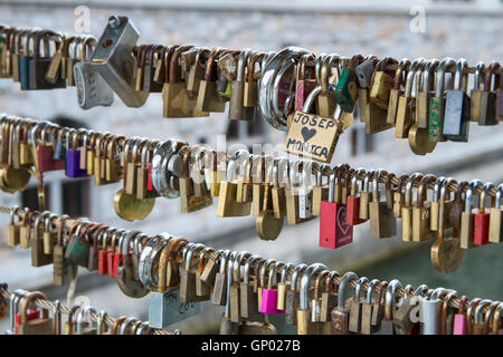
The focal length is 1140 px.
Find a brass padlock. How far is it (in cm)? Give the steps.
Pixel: (231, 190)
Endpoints: (229, 215), (236, 151)
Apparent size = sqrt((236 - 229)^2 + (215 - 151)^2) = 64 px
Physical size: about 7.4 cm
Depth = focal length * physical size / apparent size = 1140 * 7.4 / 64 = 131.8 cm
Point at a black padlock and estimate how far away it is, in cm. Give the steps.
Pixel: (457, 107)
Endpoints: (455, 141), (461, 58)
Apparent size = sqrt((461 - 455)^2 + (141 - 58)^2) = 83 px
Physical size: about 8.2 cm
Depth = focal length * physical size / apparent size = 1140 * 8.2 / 83 = 112.6 cm
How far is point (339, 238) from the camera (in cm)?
124.7
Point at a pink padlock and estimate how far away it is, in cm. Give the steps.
Pixel: (271, 293)
Endpoints: (268, 312), (276, 262)
Apparent size = sqrt((276 - 268)^2 + (312 - 262)^2) = 51 px
Physical size: about 5.6 cm
Depth = focal length * physical size / apparent size = 1140 * 5.6 / 51 = 125.2 cm
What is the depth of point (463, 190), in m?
1.160
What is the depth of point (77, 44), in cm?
140.0
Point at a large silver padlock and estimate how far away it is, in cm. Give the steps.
Pixel: (119, 59)
Endpoints: (111, 17), (126, 105)
Apparent size = sqrt((126 - 111)^2 + (105 - 17)^2) = 89 px
Physical size: about 10.4 cm
Depth = focal length * physical size / apparent size = 1140 * 10.4 / 89 = 133.2 cm
